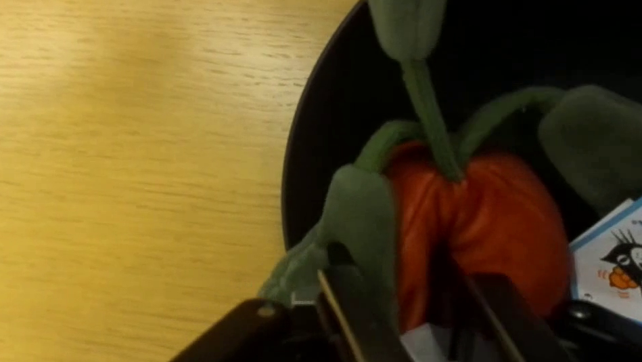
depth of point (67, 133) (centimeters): 22.2
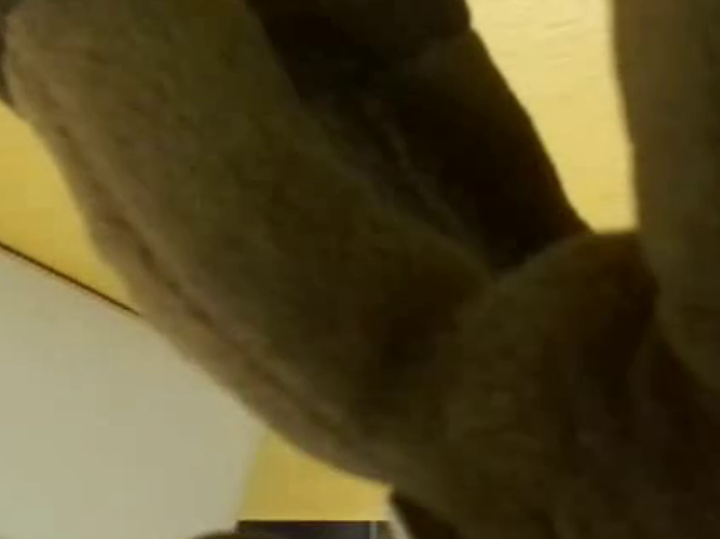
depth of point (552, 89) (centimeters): 48.3
